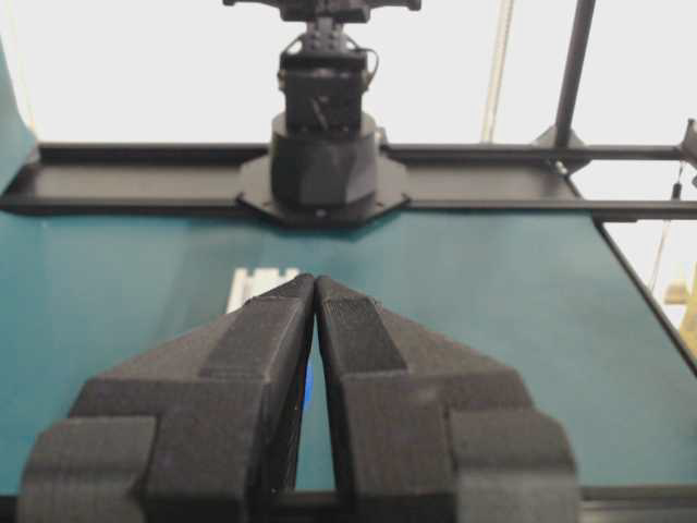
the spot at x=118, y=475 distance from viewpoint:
3.0 inches.
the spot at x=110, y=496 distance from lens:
2.9 inches.
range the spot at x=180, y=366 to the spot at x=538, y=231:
29.8 inches.
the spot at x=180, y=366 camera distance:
4.0 inches.
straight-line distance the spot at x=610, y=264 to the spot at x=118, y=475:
29.4 inches.
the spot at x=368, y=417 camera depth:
3.5 inches.
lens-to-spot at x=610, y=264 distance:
29.6 inches.
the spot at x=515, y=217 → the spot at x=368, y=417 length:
30.9 inches.
